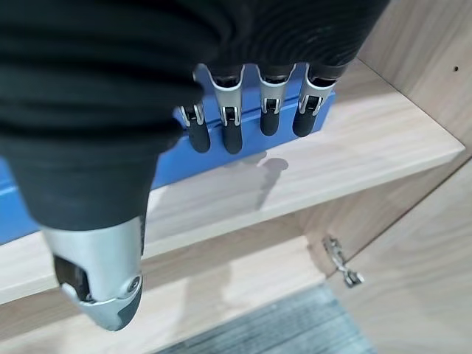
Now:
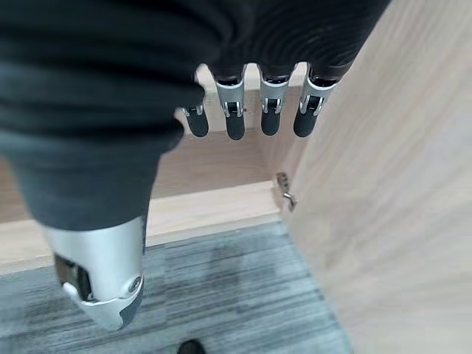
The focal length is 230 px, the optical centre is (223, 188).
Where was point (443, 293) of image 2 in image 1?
out of view
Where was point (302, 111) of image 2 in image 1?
on the gripper
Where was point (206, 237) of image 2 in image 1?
[237, 321]
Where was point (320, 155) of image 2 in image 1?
[404, 236]
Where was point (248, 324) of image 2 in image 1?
out of view
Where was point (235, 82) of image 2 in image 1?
on the gripper
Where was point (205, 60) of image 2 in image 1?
on the gripper
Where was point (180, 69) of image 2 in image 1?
on the gripper
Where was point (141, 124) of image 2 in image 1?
on the gripper
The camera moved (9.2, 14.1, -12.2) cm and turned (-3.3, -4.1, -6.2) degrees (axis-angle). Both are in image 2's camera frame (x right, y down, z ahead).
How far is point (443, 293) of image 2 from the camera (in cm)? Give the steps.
Same point in image 1: out of view, so can't triangulate
Depth ≈ 29.4 cm
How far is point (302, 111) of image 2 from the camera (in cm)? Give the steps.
Same point in image 1: it moves with the camera, so can't triangulate
Depth ≈ 15.5 cm
